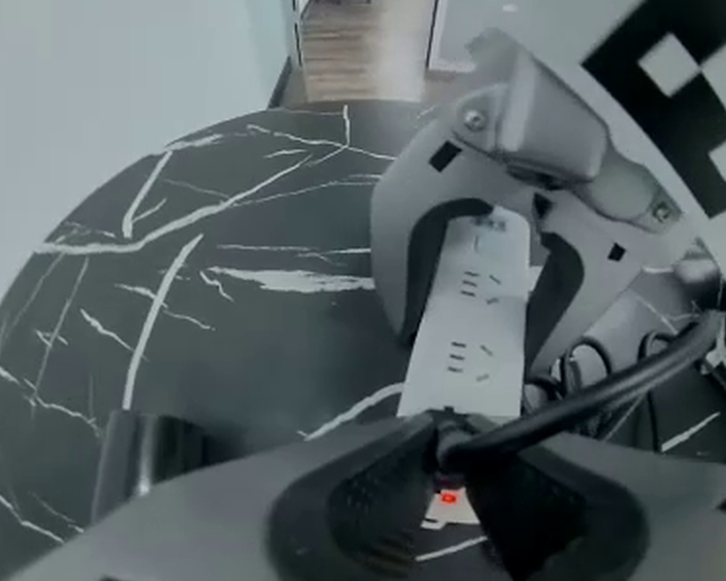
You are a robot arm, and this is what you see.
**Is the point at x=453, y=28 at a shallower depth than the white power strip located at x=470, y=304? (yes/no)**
No

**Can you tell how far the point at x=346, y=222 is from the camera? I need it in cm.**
20.6 cm

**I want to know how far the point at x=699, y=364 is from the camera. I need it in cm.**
13.4 cm

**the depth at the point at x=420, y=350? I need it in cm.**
13.3 cm

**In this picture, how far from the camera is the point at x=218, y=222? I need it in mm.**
212 mm

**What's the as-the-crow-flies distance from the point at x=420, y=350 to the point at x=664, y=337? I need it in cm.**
19.8 cm

